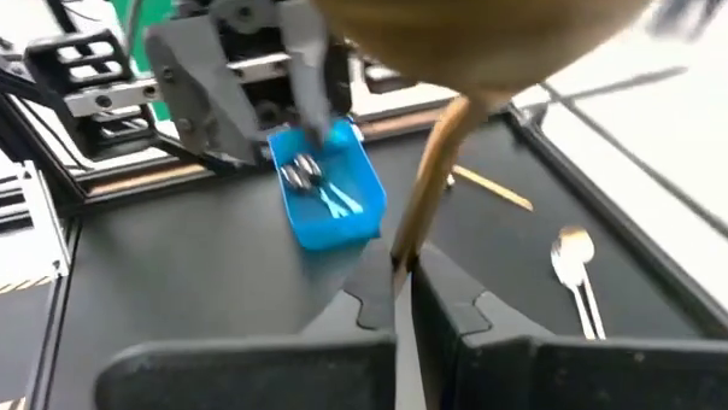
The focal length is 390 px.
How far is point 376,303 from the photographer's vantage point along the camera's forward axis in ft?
0.234

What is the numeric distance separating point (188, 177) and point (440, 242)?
0.402 metres

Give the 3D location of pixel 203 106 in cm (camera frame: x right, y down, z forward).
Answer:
(-7.0, -4.3, 17.0)

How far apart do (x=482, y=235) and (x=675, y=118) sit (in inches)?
91.22

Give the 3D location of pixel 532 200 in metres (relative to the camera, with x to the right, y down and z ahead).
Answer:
(0.252, -0.006, 0.590)

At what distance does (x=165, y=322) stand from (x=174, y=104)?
1.223 ft

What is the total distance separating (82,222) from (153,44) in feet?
1.775

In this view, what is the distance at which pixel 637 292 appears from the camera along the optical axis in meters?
0.487

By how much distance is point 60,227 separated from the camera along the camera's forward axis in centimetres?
57.3

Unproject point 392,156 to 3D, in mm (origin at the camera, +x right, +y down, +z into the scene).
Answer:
(47, -82, 660)

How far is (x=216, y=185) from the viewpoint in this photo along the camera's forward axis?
626 millimetres

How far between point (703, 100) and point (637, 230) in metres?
2.480

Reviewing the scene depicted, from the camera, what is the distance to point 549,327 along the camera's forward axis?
0.456 meters

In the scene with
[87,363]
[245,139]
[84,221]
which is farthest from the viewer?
[84,221]

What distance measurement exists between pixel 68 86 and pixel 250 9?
0.306 ft

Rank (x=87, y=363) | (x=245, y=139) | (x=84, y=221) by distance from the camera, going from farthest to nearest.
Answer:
(x=84, y=221) → (x=87, y=363) → (x=245, y=139)

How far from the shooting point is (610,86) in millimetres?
2382

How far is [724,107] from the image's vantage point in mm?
2259

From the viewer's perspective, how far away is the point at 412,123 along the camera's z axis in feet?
2.327

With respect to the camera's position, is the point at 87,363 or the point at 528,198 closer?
the point at 87,363

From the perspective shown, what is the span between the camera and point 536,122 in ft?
2.291

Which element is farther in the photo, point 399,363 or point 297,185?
point 297,185

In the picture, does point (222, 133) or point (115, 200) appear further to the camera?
point (115, 200)
